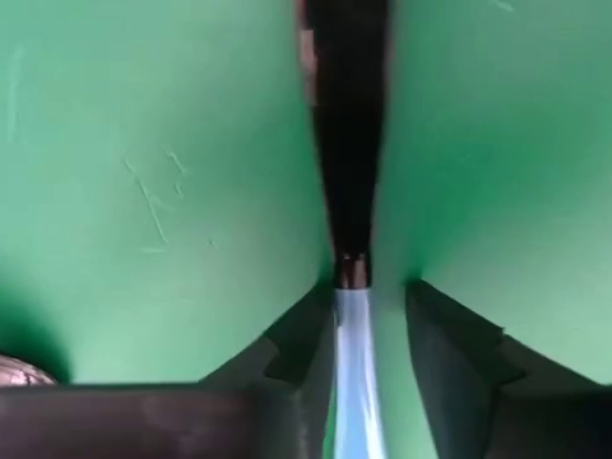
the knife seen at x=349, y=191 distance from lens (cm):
8
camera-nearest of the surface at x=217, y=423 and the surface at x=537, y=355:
surface at x=217, y=423
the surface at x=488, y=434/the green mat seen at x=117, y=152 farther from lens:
green mat seen at x=117, y=152
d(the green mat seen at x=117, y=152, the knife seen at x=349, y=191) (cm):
5
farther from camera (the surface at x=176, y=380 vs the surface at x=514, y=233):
surface at x=176, y=380
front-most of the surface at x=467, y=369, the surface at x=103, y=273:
surface at x=467, y=369
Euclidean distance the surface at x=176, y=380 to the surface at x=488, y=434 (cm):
8
